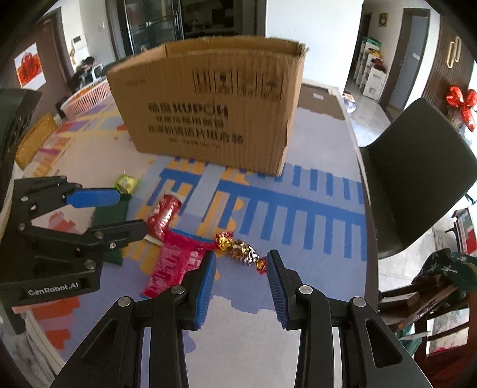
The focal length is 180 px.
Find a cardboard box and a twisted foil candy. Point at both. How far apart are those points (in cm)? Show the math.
Cardboard box: at (219, 100), depth ≈ 15.3 cm
Twisted foil candy: at (239, 249), depth ≈ 16.4 cm
Difference across the image ≈ 14.1 cm
Depth difference = 16.4 - 15.3 = 1.1 cm
Straight-line distance = sqrt(difference across the image^2 + depth difference^2) = sqrt(14.1^2 + 1.1^2) = 14.1 cm
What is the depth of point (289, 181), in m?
0.227
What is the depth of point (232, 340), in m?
0.133
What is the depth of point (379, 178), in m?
0.534
